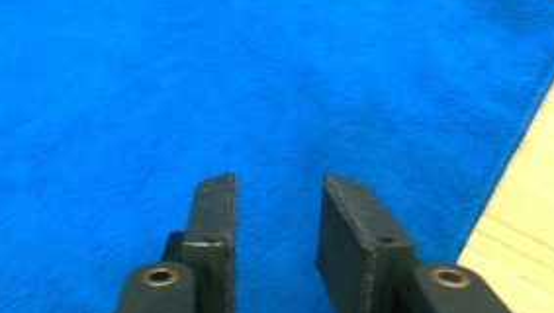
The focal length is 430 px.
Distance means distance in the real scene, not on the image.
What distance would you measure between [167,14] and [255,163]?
9.5 cm

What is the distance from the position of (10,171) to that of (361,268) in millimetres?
141

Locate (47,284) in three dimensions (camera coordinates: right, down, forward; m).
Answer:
(-0.077, 0.043, 0.134)

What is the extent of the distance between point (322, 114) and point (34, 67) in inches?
5.07

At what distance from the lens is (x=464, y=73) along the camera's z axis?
200 mm

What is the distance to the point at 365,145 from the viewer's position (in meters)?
0.173

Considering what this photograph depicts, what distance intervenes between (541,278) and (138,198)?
0.144 metres

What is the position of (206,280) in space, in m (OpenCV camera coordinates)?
(-0.013, 0.023, 0.076)

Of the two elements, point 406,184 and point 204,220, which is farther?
point 406,184

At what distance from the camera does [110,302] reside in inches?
5.20

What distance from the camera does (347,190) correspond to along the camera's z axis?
0.099 m

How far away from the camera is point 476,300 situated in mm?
64

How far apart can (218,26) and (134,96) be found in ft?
0.185

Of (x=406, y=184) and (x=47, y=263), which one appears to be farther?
(x=406, y=184)

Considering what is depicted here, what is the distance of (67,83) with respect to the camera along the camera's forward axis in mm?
179

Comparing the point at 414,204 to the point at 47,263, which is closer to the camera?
the point at 47,263

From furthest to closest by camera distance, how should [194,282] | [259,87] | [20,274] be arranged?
[259,87]
[20,274]
[194,282]

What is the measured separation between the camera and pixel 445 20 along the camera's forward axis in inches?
8.55

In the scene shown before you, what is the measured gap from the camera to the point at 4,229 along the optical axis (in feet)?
0.466

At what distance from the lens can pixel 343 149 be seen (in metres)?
0.171

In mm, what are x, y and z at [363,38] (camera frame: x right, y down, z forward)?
(40, -55, 207)

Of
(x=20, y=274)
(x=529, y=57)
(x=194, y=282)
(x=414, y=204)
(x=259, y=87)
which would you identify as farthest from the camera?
(x=529, y=57)

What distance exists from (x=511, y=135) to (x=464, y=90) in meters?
0.027
